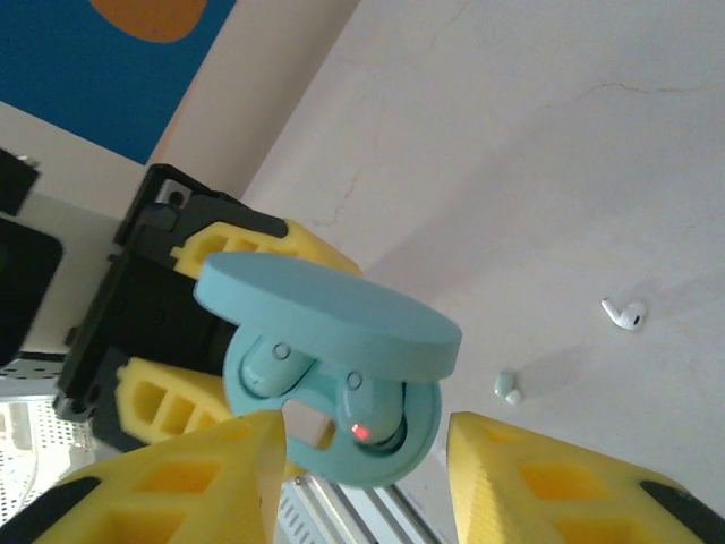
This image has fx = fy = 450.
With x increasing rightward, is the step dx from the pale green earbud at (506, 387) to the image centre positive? no
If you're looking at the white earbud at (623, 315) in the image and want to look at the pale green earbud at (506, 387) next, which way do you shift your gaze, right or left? left
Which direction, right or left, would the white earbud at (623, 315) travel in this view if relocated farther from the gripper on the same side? right
